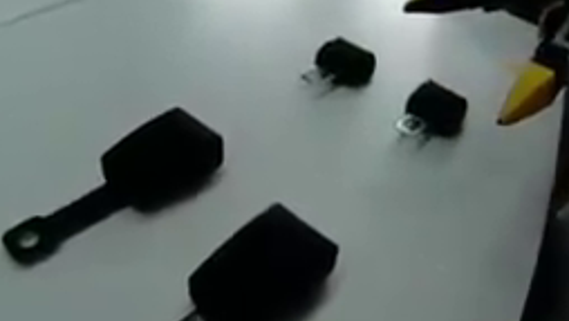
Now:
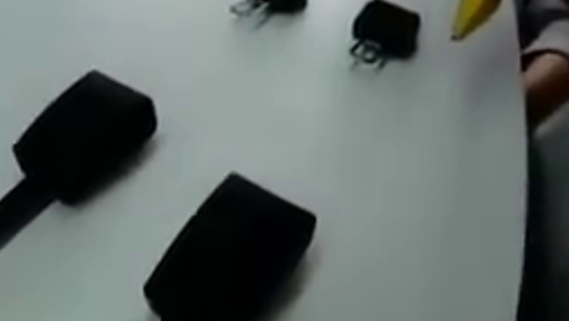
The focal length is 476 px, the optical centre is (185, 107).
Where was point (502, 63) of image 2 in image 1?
[542, 147]
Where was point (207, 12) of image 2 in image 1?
[281, 76]
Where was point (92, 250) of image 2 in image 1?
[152, 248]
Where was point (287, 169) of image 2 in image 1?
[326, 212]
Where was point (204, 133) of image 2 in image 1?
[263, 173]
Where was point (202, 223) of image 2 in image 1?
[246, 236]
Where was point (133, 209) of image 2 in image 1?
[192, 223]
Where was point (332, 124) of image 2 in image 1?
[372, 182]
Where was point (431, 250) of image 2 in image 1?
[437, 296]
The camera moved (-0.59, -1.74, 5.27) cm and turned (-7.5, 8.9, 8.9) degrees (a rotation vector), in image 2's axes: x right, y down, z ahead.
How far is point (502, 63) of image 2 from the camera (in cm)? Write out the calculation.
In image 1: (542, 147)
Lens distortion: too large to triangulate
Estimated depth ≈ 34.4 cm
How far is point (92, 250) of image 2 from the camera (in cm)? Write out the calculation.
In image 1: (152, 248)
Lens distortion: too large to triangulate
Estimated depth ≈ 22.5 cm
